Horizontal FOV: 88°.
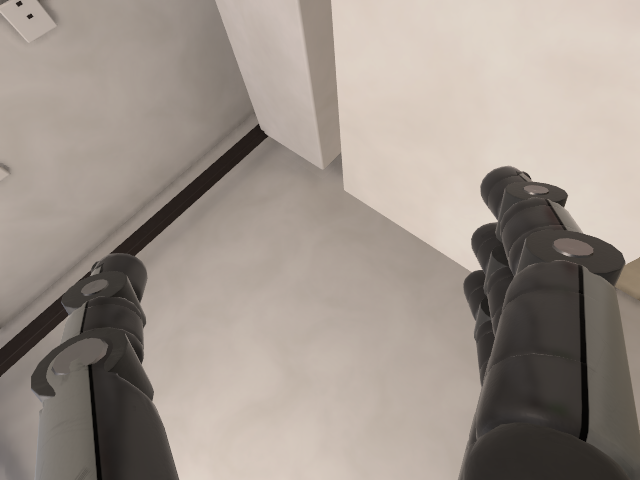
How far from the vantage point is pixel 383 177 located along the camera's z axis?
2.805 feet

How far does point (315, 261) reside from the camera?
73.53 inches

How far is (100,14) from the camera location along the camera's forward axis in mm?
1431

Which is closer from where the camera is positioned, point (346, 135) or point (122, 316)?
point (122, 316)

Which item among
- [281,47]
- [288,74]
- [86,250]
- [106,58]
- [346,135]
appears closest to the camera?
[346,135]

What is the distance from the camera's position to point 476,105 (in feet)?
1.717

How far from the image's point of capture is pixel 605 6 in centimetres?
34.1

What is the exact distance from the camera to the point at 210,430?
1547 millimetres

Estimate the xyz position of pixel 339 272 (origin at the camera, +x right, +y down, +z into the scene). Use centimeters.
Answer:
(10.7, 17.9, 182.4)

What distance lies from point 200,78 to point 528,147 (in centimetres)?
195.1

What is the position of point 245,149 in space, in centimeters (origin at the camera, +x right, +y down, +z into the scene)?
(-45.4, -55.2, 202.3)

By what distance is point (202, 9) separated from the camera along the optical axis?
1746 millimetres

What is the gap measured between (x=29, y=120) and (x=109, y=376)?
1918 millimetres

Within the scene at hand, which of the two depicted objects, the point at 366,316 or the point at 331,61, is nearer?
the point at 331,61

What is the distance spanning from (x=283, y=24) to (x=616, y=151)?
3.851 feet

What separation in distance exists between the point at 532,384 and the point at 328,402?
1.674 meters

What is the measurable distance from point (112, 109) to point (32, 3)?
19.81 inches

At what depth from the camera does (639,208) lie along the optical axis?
46.9 centimetres

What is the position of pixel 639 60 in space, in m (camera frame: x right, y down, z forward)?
(0.340, -0.191, 0.353)

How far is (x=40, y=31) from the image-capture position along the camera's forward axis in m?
1.288

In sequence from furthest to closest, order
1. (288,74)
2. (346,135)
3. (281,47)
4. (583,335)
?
(288,74), (281,47), (346,135), (583,335)

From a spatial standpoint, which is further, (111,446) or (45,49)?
(45,49)

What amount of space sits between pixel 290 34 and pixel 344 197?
975mm
